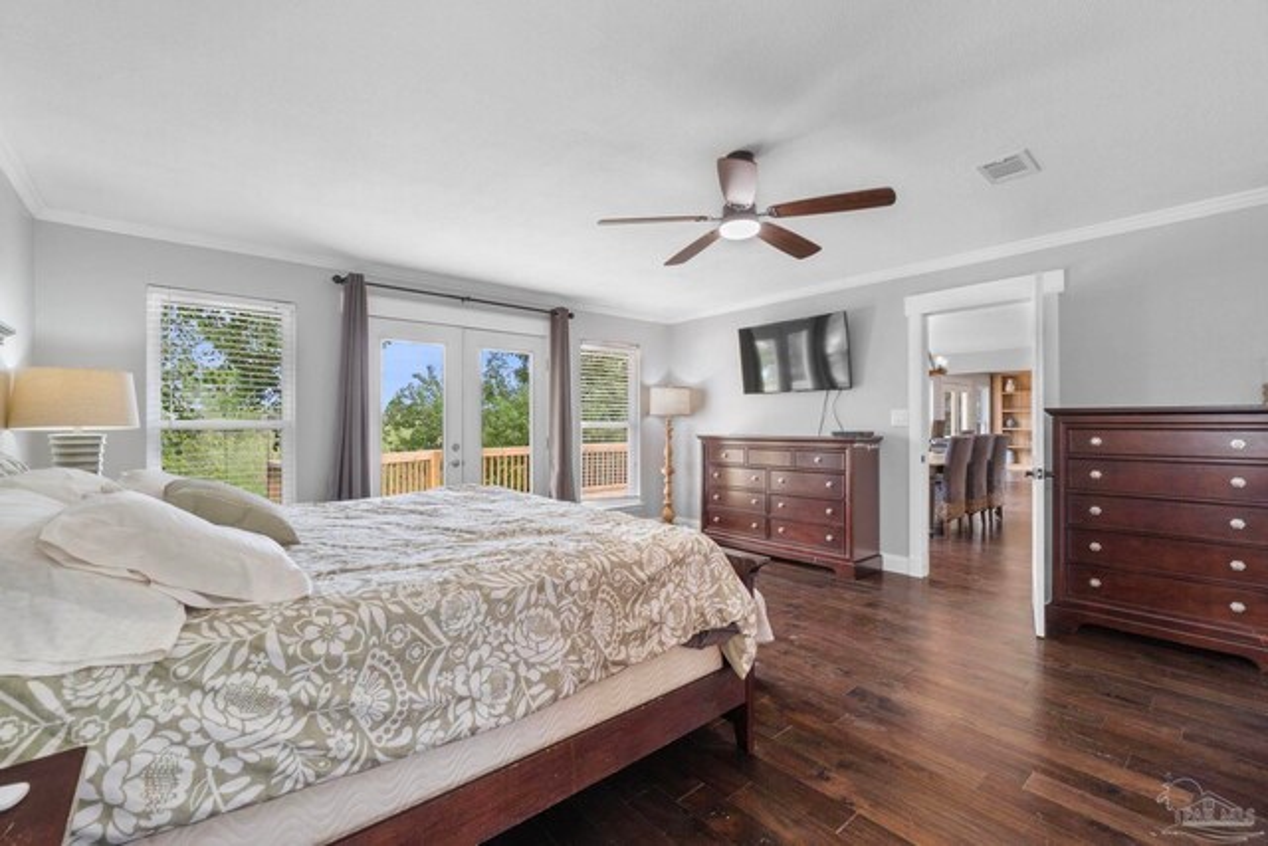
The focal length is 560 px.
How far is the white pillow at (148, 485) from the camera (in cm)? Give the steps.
Endpoints: (117, 480), (181, 477)
Physical size ≈ 24.0 cm
Apparent size = √((181 - 117)² + (480 - 477)²) = 64 px
Depth = focal length · physical size / apparent size = 560 · 24.0 / 64 = 210.0 cm
